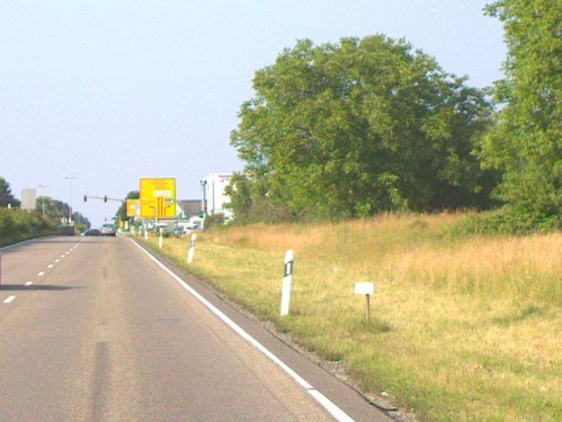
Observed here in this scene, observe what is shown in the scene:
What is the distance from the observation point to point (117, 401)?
22.3 metres

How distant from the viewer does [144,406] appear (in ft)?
71.2

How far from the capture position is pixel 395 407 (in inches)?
879

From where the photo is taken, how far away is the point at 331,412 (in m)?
21.2

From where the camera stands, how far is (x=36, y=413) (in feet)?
67.6

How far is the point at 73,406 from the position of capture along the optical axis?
21.6 meters

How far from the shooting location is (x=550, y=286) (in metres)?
43.9
